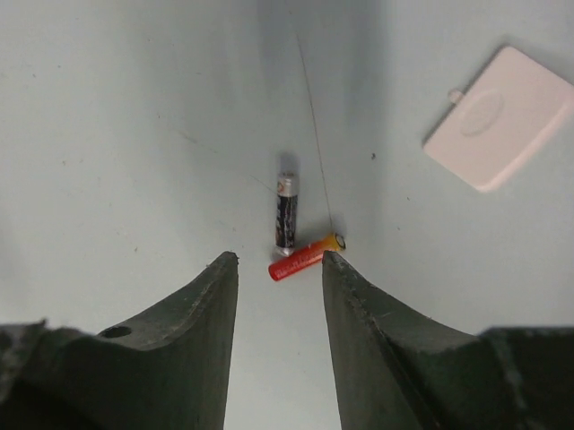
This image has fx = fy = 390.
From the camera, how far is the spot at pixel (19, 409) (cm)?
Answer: 3.1 centimetres
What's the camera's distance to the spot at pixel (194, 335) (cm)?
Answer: 7.4 centimetres
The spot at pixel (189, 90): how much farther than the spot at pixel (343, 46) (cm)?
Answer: 2.7 centimetres
